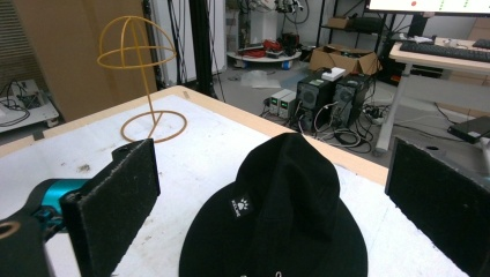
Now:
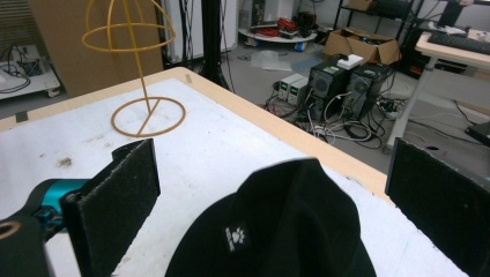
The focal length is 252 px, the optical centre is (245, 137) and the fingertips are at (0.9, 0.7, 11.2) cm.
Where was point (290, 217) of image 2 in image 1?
[281, 169]
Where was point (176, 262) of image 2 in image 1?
[191, 235]
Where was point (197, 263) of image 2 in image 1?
[209, 233]
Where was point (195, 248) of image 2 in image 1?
[207, 223]
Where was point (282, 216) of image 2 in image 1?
[275, 170]
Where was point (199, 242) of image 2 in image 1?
[209, 219]
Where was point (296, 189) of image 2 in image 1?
[284, 150]
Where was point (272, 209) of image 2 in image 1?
[268, 177]
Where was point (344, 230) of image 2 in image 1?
[327, 185]
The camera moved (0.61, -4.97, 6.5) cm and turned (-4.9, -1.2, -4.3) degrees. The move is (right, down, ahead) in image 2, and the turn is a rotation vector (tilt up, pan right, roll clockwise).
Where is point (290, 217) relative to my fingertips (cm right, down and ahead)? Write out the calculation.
Same point in image 1: (281, 169)
Lens distortion: small
Corrected for the turn = (281, 169) rotated by (4.9, 1.2, 4.3) degrees = (284, 150)
Parallax in y = 150 - 217 = -67 px
Pixels from centre = 150 - 137 = 13 px
Depth = (focal length × move down - pixels from centre × move ahead) / parallax = (252 × (-4.97) - 13 × 6.5) / (-67) = (-1252.44 - 84.5) / (-67) = -1336.94 / (-67) = 20.0 cm
Right of the camera = (x - centre x) × depth / focal length = (290 - 245) × 20.0 / 252 = 3.6 cm
Down from the camera = (y - centre y) × depth / focal length = (217 - 137) × 20.0 / 252 = 6.3 cm
From the fingertips = (right, down, depth) - fingertips = (3.6, 6.3, 20.0) - (0.9, 0.7, 11.2) = (2.7, 5.6, 8.8) cm
Between the fingers? no
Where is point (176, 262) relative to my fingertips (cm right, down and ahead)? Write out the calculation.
Same point in image 1: (191, 235)
Lens distortion: small
Corrected for the turn = (191, 235) rotated by (4.9, 1.2, 4.3) degrees = (192, 207)
Parallax in y = 207 - 262 = -55 px
Pixels from centre = 207 - 137 = 70 px
Depth = (focal length × move down - pixels from centre × move ahead) / parallax = (252 × (-4.97) - 70 × 6.5) / (-55) = (-1252.44 - 455) / (-55) = -1707.44 / (-55) = 31.0 cm
Right of the camera = (x - centre x) × depth / focal length = (176 - 245) × 31.0 / 252 = -8.5 cm
Down from the camera = (y - centre y) × depth / focal length = (262 - 137) × 31.0 / 252 = 15.4 cm
From the fingertips = (right, down, depth) - fingertips = (-8.5, 15.4, 31.0) - (0.9, 0.7, 11.2) = (-9.4, 14.7, 19.8) cm
Between the fingers? no
